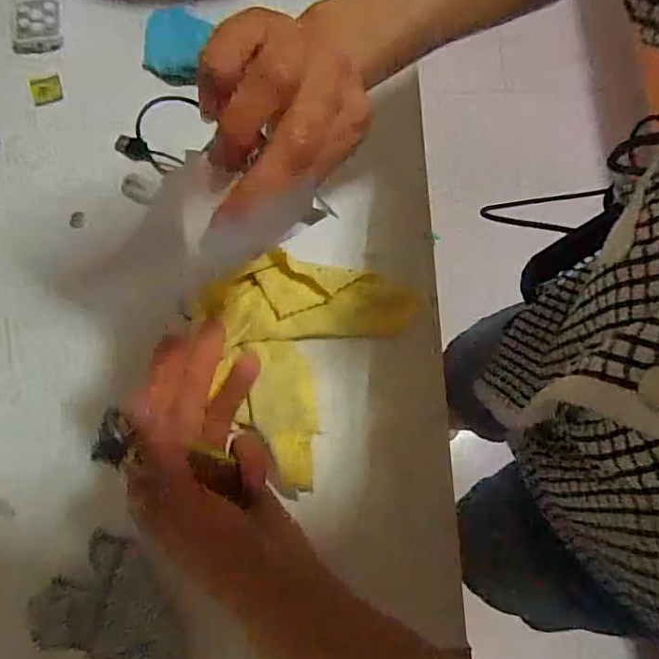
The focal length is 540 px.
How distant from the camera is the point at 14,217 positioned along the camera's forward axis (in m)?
0.434

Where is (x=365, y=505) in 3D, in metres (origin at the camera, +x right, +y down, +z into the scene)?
(0.024, 0.119, 0.360)

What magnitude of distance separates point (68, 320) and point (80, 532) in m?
0.158

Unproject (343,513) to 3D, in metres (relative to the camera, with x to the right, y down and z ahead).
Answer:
(0.009, 0.121, 0.349)

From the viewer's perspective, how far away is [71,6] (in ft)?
1.572

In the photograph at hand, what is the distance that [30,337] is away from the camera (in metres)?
0.407

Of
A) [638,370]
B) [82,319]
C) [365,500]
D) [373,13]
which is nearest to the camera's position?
[638,370]

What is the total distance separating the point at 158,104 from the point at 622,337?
40.5 centimetres

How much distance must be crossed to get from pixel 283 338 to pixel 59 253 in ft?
0.648

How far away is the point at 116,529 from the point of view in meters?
0.364

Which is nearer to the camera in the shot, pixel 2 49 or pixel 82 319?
pixel 82 319

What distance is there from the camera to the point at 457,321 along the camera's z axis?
2.372ft

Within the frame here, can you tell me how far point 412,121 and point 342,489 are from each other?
10.96 inches

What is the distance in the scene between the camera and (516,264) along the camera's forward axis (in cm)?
69.8

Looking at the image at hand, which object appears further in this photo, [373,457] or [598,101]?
[598,101]

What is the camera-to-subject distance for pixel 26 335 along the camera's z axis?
407mm

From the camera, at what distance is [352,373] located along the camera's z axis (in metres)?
0.402

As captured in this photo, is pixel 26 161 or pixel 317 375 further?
pixel 26 161

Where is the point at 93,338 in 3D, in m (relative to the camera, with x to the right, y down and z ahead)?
(-0.183, 0.007, 0.409)

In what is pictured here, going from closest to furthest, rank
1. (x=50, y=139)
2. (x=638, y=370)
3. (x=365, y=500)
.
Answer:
(x=638, y=370) < (x=365, y=500) < (x=50, y=139)

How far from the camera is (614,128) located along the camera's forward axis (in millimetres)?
449

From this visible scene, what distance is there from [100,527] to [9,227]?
25.0 centimetres

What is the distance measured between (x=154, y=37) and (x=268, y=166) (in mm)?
336
